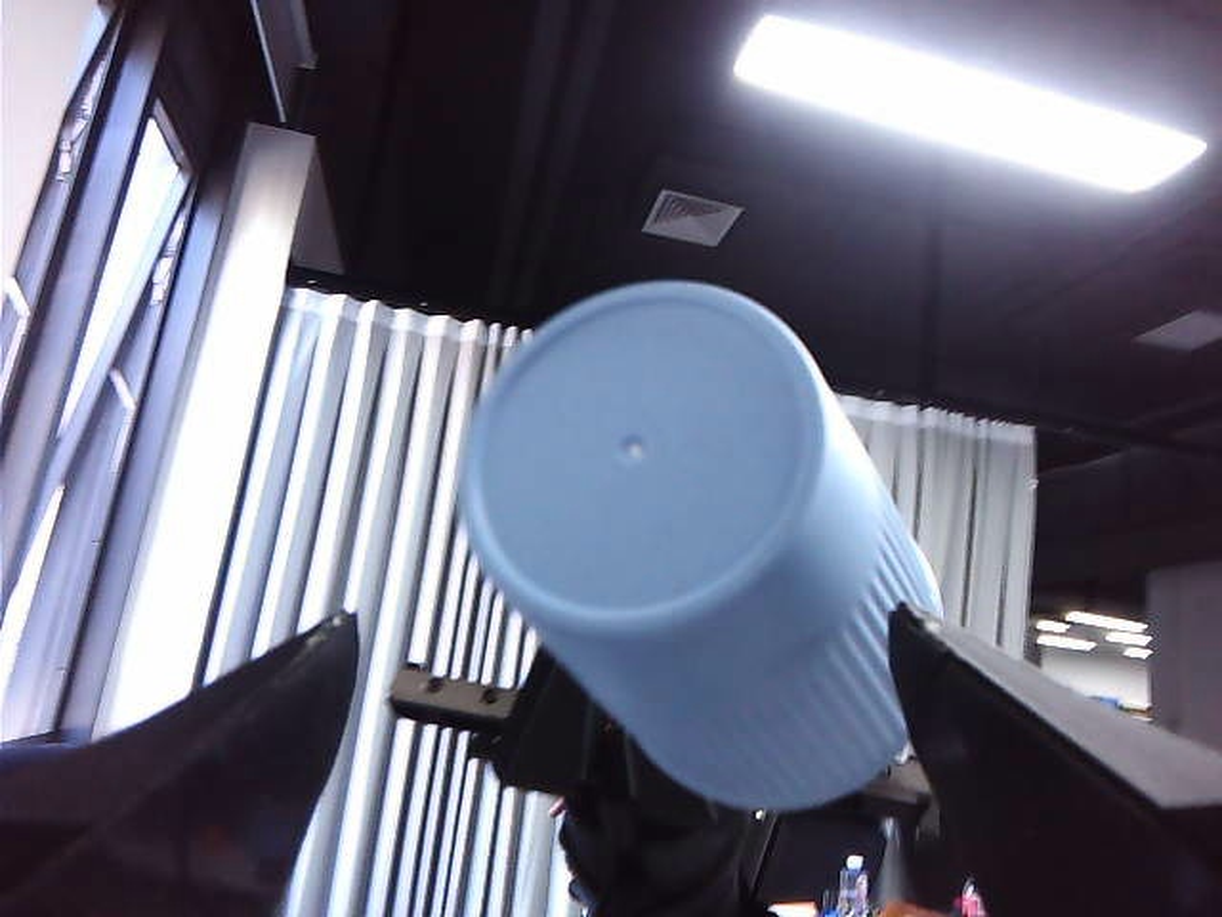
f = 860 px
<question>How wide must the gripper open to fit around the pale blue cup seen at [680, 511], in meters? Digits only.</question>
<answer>0.066</answer>
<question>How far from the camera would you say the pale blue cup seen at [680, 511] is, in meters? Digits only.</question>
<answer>0.149</answer>
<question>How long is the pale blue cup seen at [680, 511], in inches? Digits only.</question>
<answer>4.2</answer>
